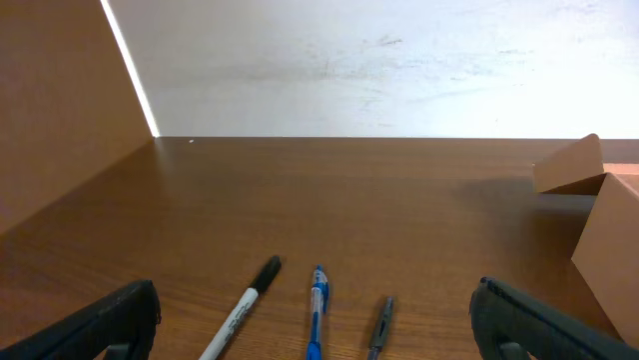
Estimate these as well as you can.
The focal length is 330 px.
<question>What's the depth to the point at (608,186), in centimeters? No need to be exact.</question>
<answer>27 cm</answer>
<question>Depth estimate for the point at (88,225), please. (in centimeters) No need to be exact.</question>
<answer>45 cm</answer>
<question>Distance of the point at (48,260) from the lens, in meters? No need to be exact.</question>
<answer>0.39 m</answer>
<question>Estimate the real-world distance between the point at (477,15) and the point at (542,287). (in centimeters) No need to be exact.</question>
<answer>40 cm</answer>
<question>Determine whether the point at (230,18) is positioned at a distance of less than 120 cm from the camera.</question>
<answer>yes</answer>
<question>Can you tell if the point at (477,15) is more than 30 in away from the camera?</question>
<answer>no</answer>
